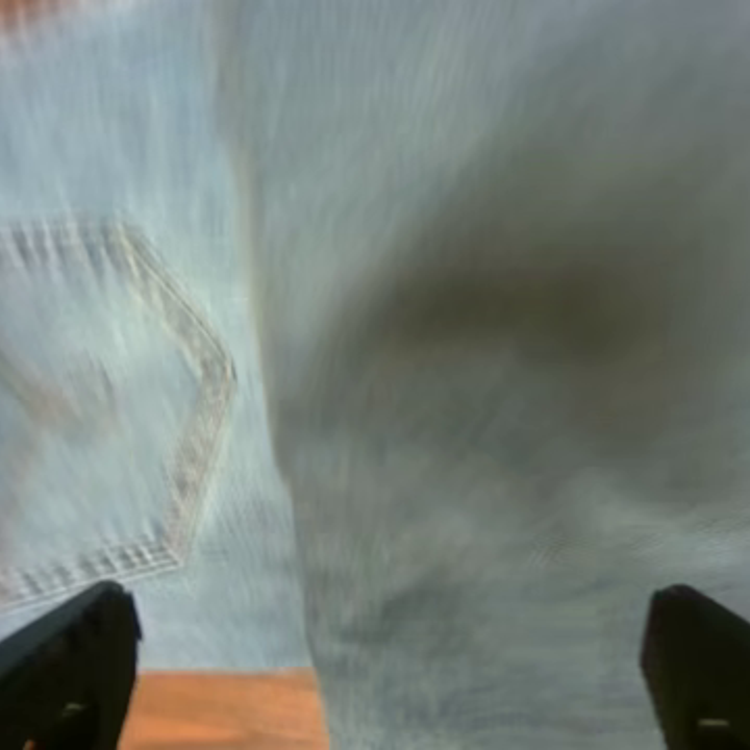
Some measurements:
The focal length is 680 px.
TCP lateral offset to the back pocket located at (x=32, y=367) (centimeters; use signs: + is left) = +12.8
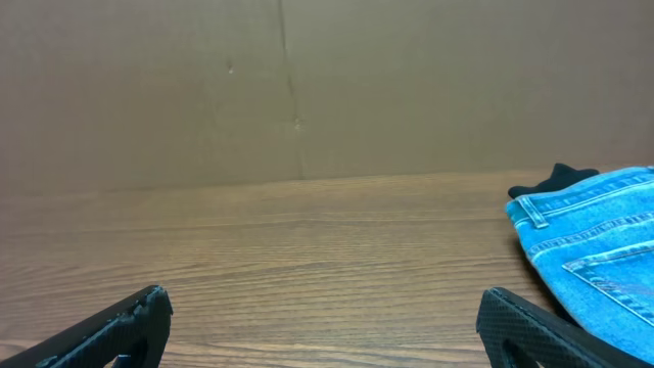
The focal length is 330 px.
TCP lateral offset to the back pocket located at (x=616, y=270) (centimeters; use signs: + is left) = -26.6
